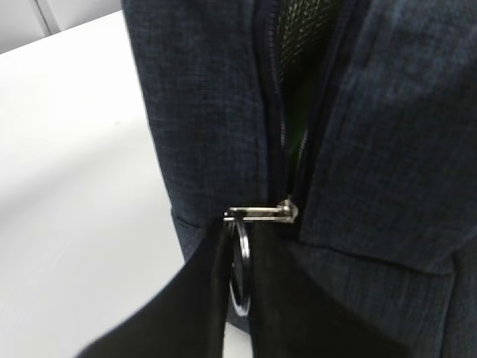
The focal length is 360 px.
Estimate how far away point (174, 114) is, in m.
0.10
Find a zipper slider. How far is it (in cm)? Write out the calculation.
Location: (284, 212)
Edge pixels: (226, 210), (297, 210)
Span in pixels = 297 − 226 = 71 px
Physical span ≈ 2.3 cm
Distance from the camera = focal length × physical span ÷ span in pixels = 360 × 2.3 ÷ 71 = 11.7 cm
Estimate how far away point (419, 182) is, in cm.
8.9
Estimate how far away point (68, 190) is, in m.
0.30
